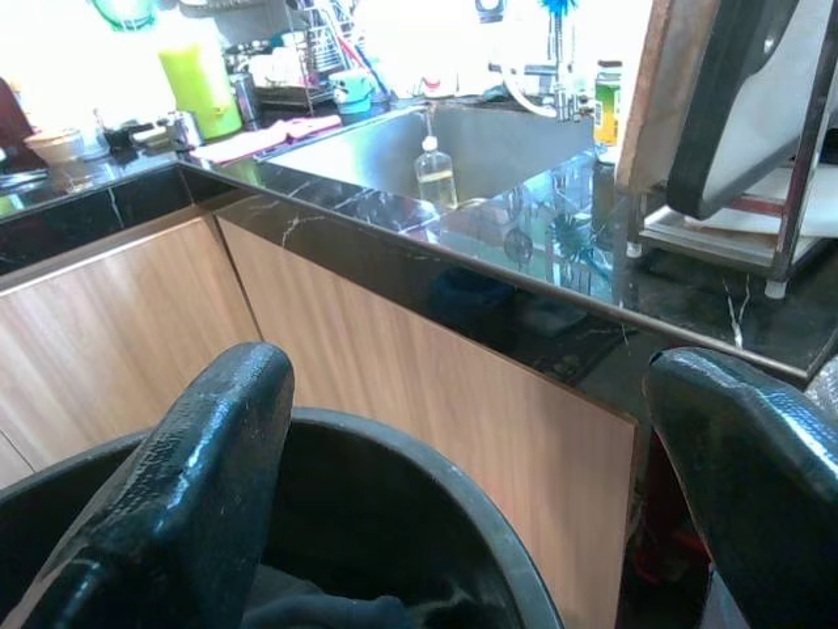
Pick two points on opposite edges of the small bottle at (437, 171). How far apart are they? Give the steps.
Physical size ≈ 8.3 cm
Opposite edges: (417, 174), (452, 170)
Size in pixels = √((452 - 417)² + (174 - 170)²) = 35 px
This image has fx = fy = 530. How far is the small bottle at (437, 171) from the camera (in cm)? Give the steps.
Distance = focal length · physical size / size in pixels = 530 · 8.3 / 35 = 125.7 cm
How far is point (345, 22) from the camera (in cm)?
127.8
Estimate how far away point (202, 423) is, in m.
0.07
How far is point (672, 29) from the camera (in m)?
0.30
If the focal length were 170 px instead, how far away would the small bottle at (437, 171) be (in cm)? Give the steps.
Distance = focal length · physical size / size in pixels = 170 · 8.3 / 35 = 40.3 cm
